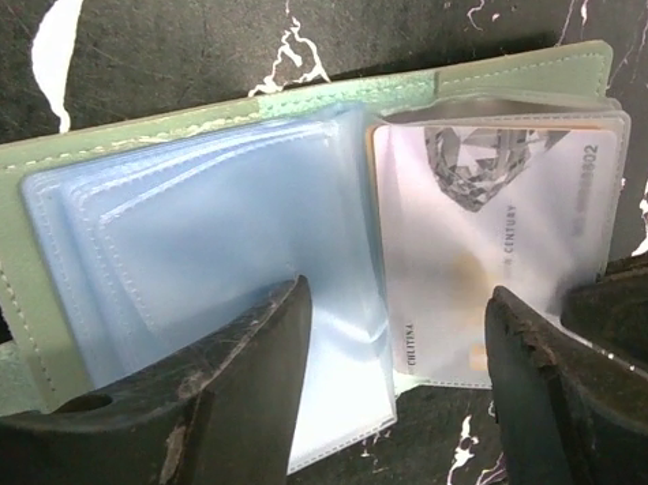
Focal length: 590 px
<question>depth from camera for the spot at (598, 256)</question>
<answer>0.140 m</answer>
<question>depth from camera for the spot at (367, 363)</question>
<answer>0.175 m</answer>
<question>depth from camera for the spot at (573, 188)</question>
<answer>0.132 m</answer>
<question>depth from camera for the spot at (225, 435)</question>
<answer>0.090 m</answer>
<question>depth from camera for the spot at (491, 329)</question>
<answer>0.138 m</answer>
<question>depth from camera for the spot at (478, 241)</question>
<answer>0.146 m</answer>
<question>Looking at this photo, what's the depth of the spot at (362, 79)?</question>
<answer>0.138 m</answer>
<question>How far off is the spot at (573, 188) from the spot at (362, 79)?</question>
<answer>0.056 m</answer>
